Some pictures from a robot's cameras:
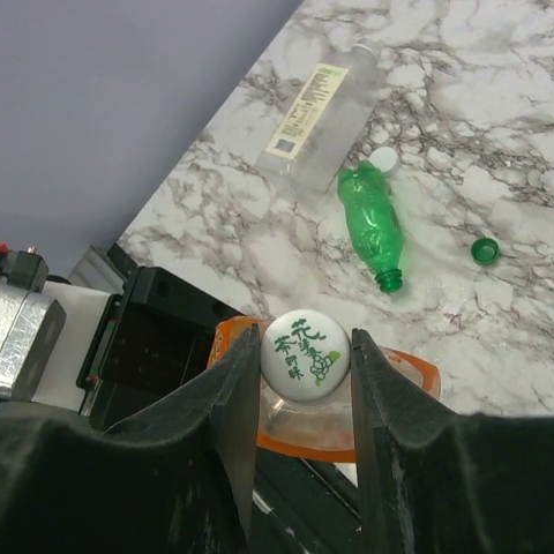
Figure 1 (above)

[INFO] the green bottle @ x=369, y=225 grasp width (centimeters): 5.7
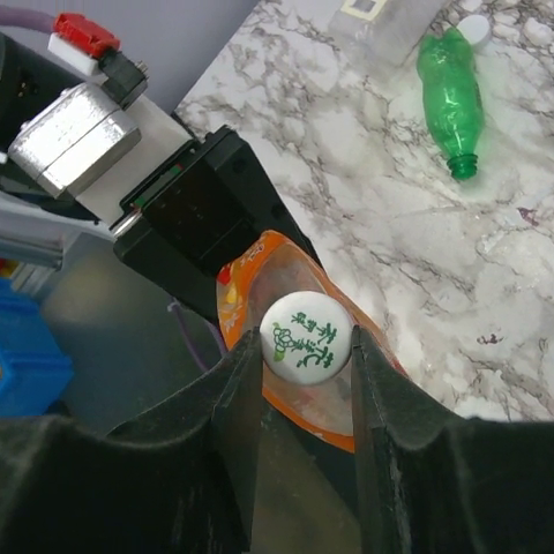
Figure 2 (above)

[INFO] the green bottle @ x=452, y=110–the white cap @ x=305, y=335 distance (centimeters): 40.5
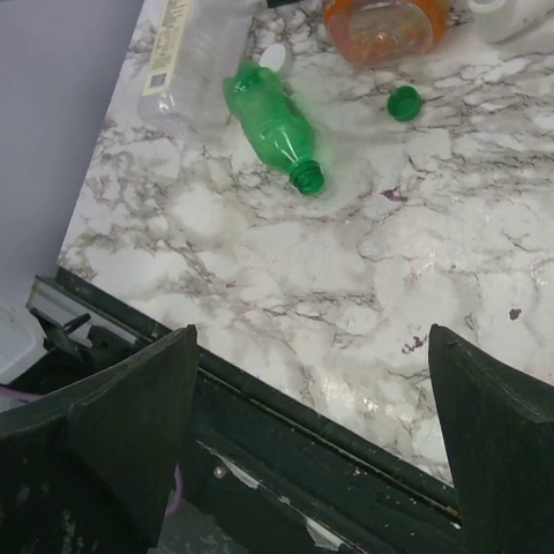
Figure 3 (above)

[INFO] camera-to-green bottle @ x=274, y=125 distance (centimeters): 42.6
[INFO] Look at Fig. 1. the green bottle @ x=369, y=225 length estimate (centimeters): 15.3
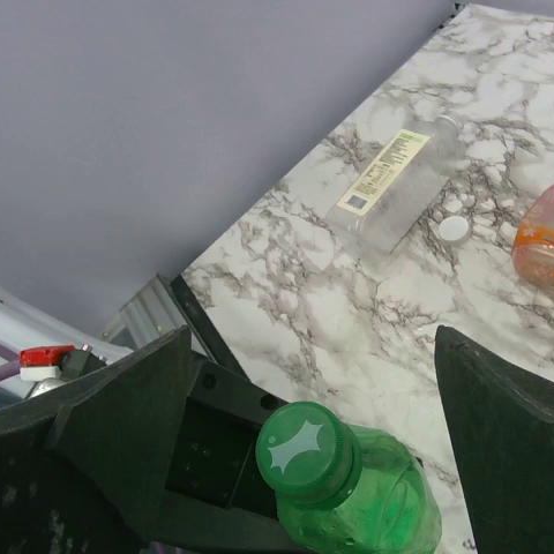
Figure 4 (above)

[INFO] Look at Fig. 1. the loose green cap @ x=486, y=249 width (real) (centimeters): 3.1
